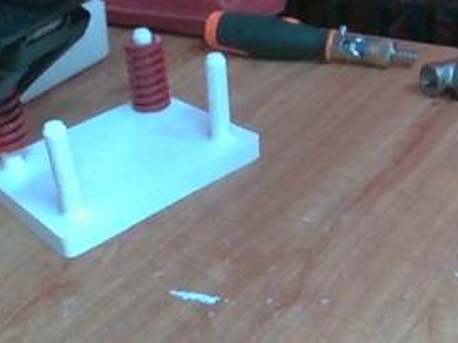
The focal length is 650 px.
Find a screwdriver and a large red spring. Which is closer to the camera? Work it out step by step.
Screwdriver: at (246, 34), depth ≈ 57.9 cm
Large red spring: at (146, 56), depth ≈ 47.4 cm
Depths: 47.4 < 57.9
Answer: large red spring
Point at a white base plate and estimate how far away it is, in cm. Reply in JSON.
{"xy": [141, 161], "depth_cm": 44.0}
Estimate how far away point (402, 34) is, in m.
0.655
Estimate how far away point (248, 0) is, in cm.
63.3
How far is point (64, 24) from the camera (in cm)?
37.2
